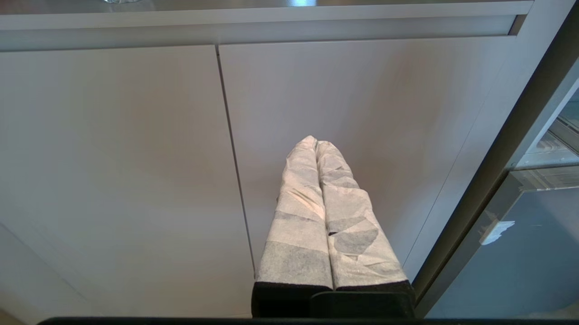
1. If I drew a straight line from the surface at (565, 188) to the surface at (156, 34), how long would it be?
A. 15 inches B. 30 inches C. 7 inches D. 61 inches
B
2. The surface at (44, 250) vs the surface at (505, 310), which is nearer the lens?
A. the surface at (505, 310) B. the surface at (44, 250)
B
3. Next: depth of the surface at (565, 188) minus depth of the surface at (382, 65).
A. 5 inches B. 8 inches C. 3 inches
A
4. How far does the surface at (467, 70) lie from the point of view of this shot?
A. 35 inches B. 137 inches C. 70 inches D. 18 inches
D
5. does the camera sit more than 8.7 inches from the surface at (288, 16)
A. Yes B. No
A
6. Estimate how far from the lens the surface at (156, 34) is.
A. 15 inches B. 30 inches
A
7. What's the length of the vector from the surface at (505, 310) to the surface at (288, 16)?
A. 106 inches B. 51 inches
B
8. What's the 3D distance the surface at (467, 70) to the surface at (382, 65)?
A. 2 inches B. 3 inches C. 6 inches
C
